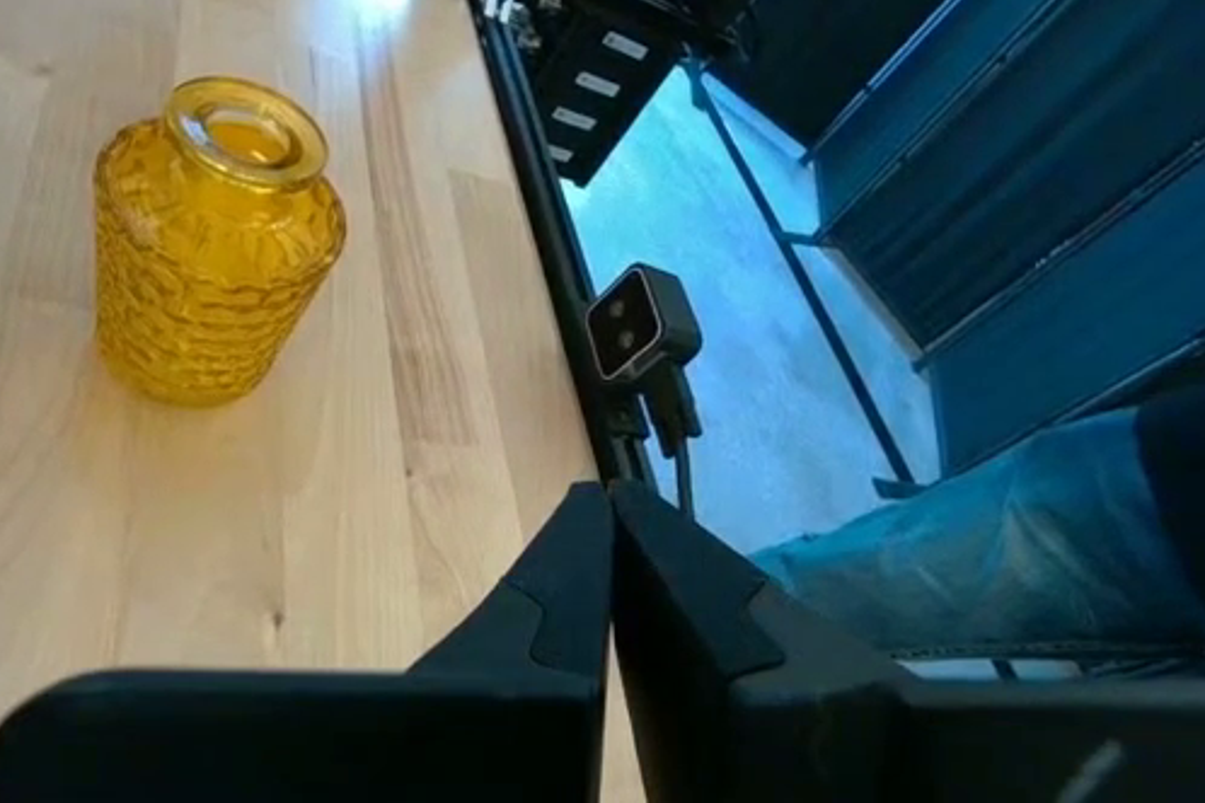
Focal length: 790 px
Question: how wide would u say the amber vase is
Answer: 7.1 cm

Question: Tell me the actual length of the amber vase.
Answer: 10.5 cm

